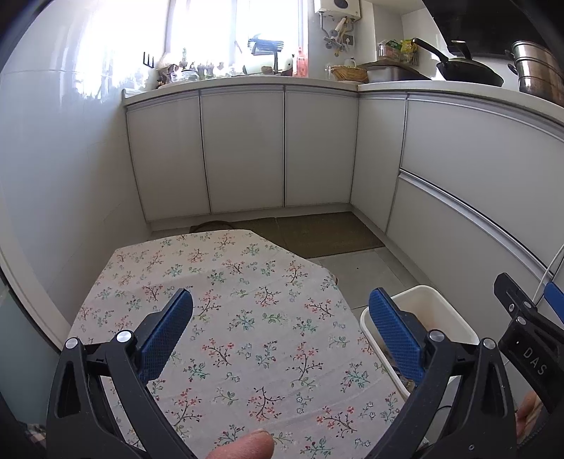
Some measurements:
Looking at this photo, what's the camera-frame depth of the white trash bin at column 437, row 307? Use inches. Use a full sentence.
Looking through the camera, the white trash bin at column 437, row 307 is about 14.9 inches away.
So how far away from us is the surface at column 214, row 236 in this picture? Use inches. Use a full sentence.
The range from the camera to the surface at column 214, row 236 is 23.5 inches.
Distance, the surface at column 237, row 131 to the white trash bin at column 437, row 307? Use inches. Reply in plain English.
Straight-line distance, the surface at column 237, row 131 to the white trash bin at column 437, row 307: 40.5 inches.
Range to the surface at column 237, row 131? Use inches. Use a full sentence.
Seen from the camera, the surface at column 237, row 131 lies at a depth of 37.2 inches.
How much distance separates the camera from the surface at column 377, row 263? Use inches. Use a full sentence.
From the viewpoint of this photo, the surface at column 377, row 263 is 35.5 inches away.
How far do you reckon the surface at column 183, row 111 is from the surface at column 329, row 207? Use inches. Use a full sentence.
Measured in 3D, the distance from the surface at column 183, row 111 to the surface at column 329, row 207 is 37.9 inches.
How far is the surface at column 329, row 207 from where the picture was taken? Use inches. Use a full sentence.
The camera sees the surface at column 329, row 207 at a depth of 50.3 inches.
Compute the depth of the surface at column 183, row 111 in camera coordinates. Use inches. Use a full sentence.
From the lens, the surface at column 183, row 111 is about 32.8 inches away.
